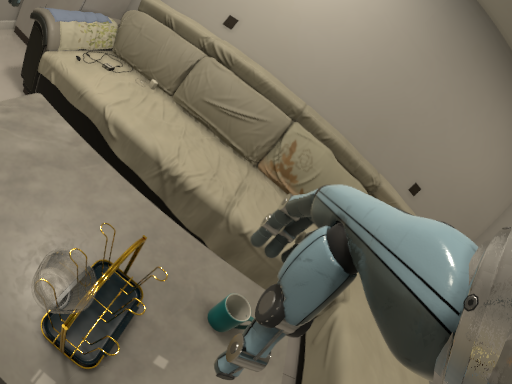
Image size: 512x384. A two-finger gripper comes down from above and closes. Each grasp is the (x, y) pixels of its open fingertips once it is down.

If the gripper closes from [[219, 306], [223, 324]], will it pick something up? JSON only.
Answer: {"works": false, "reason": "finger_hits_object"}

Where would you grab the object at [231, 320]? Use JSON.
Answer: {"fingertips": [[216, 300], [233, 329]]}

